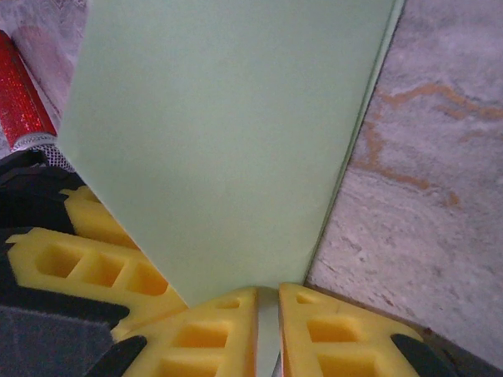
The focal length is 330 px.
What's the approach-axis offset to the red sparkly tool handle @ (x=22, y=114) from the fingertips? Approximately 0.225 meters
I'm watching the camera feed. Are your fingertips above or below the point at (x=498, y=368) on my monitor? Above
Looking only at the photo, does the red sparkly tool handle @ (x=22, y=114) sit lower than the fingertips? No
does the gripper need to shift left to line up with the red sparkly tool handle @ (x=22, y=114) Yes
